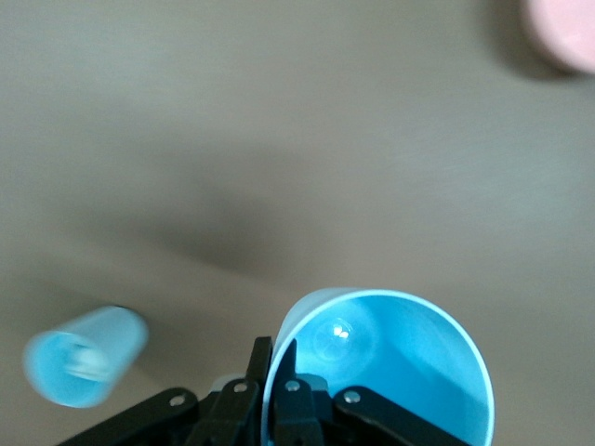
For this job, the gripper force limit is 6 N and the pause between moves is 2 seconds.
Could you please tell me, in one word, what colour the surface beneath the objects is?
Grey.
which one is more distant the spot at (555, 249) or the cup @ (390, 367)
The spot at (555, 249).
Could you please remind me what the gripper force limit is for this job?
The gripper force limit is 6 N.
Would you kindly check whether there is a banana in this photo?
No, there isn't one.
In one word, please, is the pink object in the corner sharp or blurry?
Blurry.
